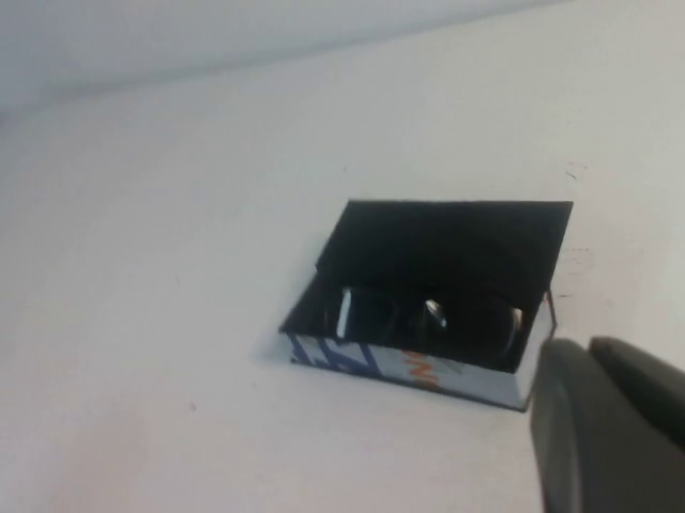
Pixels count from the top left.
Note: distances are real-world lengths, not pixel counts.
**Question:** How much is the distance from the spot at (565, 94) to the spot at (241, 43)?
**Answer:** 477 mm

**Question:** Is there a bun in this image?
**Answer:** No

